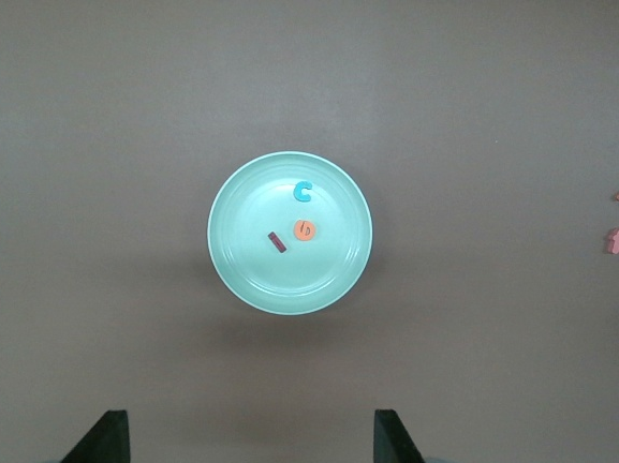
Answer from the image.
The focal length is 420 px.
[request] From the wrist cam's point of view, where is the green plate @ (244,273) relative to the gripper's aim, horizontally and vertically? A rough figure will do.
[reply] Left 3 cm, up 2 cm
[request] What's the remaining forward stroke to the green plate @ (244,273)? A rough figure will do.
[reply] 36 cm
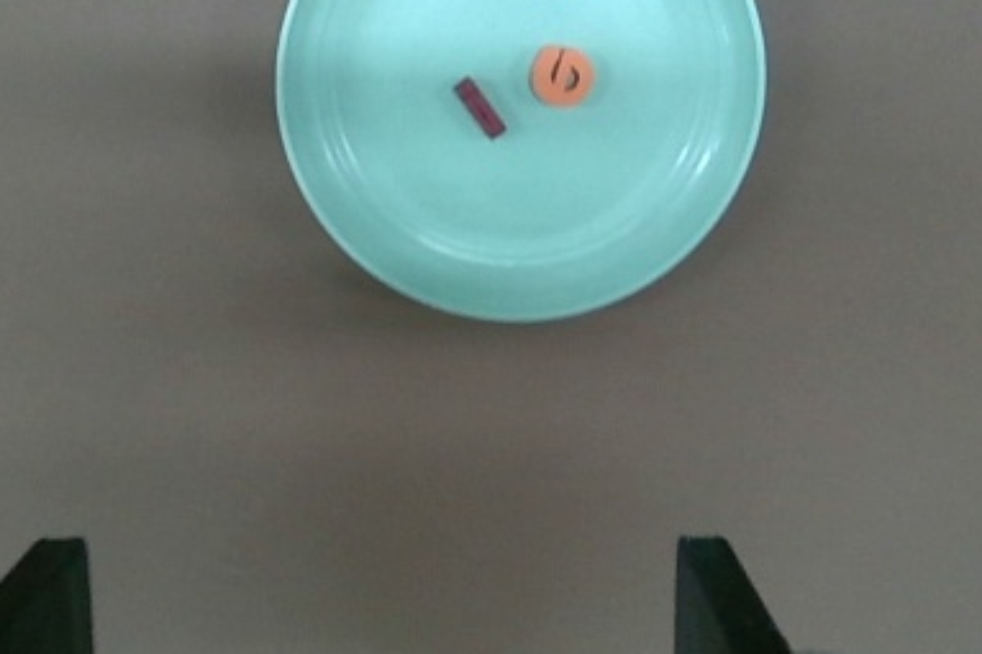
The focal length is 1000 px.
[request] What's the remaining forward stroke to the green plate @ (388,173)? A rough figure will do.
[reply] 27 cm
